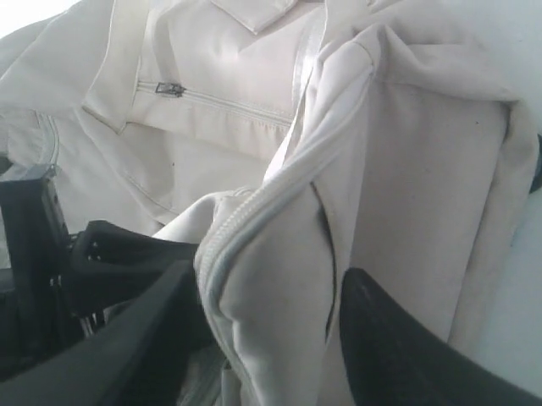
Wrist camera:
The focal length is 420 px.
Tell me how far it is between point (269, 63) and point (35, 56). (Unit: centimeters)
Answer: Approximately 23.6 centimeters
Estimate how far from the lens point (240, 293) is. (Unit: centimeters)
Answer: Approximately 10.1 centimeters
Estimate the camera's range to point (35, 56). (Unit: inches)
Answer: Approximately 14.9 inches
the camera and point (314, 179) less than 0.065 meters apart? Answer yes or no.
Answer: No
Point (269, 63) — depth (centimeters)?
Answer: Approximately 27.6 centimeters
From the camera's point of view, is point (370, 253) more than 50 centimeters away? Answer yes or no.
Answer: No
